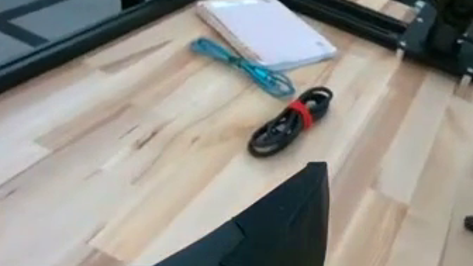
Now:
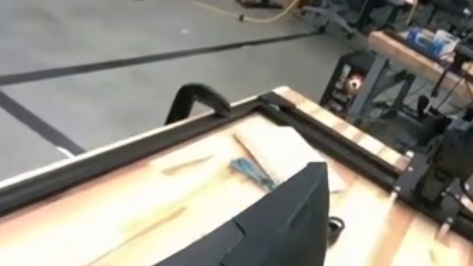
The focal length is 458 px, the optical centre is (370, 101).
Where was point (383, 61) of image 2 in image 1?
out of view
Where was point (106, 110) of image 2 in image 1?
hidden
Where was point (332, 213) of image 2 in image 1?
[322, 83]
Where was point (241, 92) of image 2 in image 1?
out of view
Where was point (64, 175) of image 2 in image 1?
out of view
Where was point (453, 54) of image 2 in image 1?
out of view
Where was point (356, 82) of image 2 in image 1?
out of view
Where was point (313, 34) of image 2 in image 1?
out of view
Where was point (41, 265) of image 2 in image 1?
out of view
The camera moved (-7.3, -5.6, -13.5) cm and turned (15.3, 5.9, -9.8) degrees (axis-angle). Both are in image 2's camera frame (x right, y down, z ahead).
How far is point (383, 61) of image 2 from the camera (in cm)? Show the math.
Same point in image 1: out of view, so can't triangulate
Depth by eye ≈ 217.9 cm
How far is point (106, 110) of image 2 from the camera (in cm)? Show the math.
Same point in image 1: hidden, so can't triangulate
Depth by eye ≈ 211.0 cm
